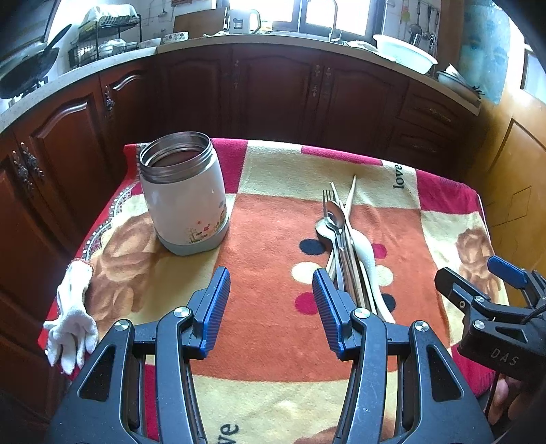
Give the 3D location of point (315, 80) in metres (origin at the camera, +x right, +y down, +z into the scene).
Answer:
(0.196, -0.626, 0.751)

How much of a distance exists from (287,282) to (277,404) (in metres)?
0.141

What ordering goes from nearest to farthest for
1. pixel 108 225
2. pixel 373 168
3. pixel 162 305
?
1. pixel 162 305
2. pixel 108 225
3. pixel 373 168

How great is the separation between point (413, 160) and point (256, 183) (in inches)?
40.94

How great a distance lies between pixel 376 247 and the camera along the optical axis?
284 mm

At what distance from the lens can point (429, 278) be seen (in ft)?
0.807

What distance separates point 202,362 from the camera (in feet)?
0.556

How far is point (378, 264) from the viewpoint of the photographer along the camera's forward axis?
0.866 feet

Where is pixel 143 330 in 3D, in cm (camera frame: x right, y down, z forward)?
(-5.3, 4.5, 6.9)

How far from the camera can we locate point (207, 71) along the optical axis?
759 mm

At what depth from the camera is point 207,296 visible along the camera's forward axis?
90mm

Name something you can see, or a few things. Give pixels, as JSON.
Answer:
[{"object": "white glove", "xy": [72, 314]}]

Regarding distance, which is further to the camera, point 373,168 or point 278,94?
point 278,94

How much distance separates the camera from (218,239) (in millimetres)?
263

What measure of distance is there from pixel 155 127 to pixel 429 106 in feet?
4.637

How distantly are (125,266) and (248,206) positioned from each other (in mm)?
202

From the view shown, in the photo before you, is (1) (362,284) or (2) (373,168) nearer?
(1) (362,284)

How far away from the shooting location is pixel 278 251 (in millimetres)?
271
